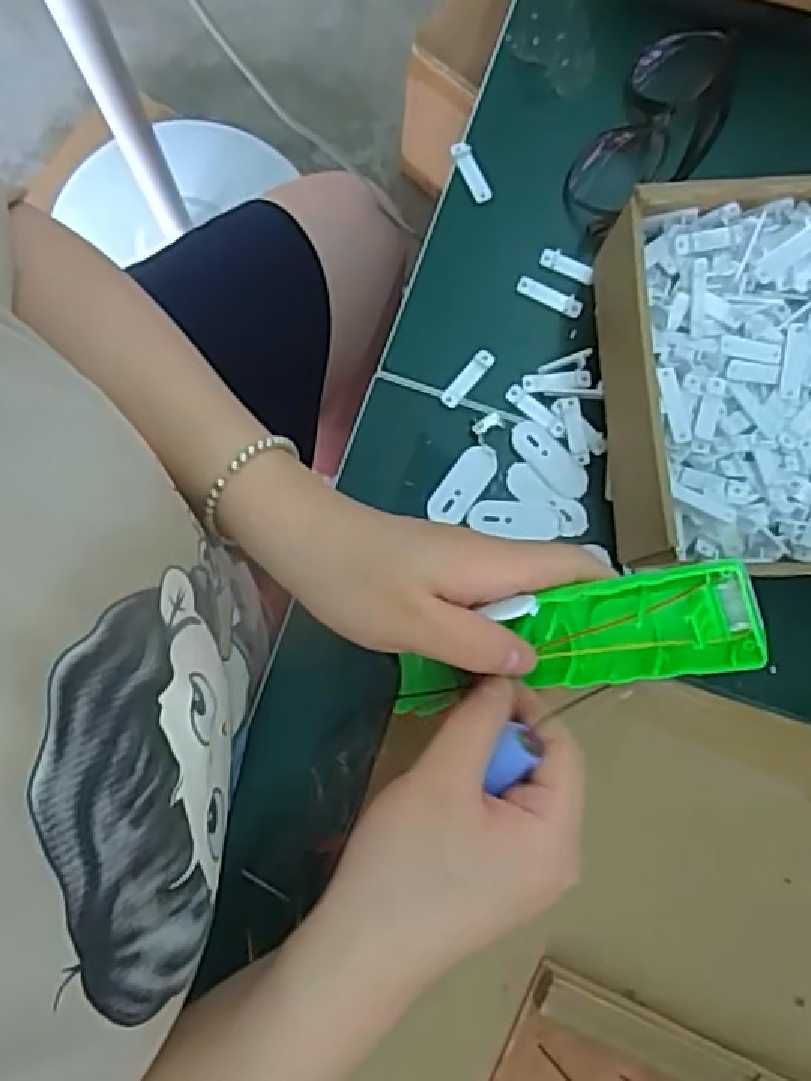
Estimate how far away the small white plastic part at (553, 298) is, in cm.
46.7
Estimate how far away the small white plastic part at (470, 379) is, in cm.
45.8
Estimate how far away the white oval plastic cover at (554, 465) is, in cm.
45.3
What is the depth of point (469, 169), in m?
0.475
